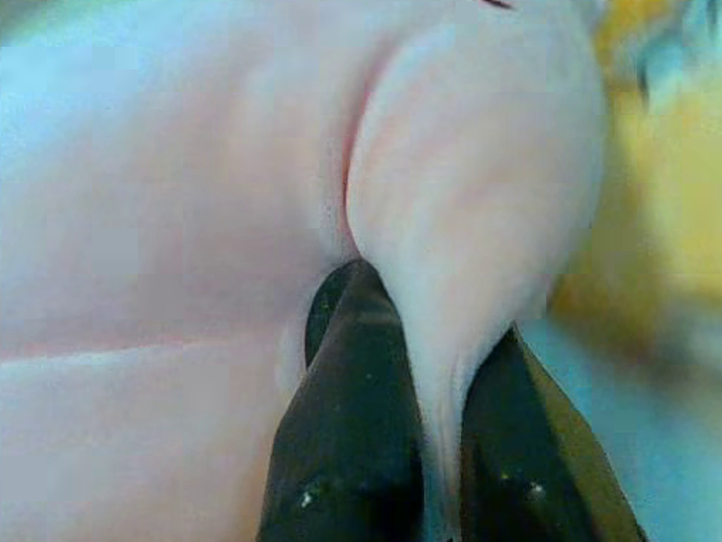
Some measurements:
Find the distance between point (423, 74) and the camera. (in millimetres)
Depth: 95 millimetres.

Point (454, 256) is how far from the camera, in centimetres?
Around 6.9 centimetres.

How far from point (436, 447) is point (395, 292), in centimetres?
The distance is about 1.9 centimetres.

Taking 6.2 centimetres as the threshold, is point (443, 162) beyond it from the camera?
yep

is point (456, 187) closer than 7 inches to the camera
yep

